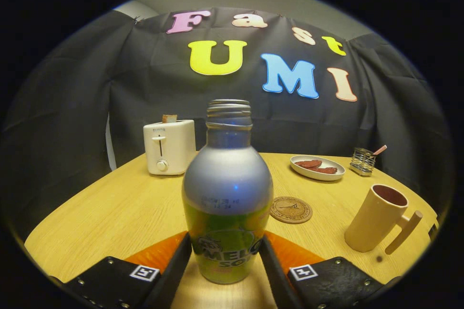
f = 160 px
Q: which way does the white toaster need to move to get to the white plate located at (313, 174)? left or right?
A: Right
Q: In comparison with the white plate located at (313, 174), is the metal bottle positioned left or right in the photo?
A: Left
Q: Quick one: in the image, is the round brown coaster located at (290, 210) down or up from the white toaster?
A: Down
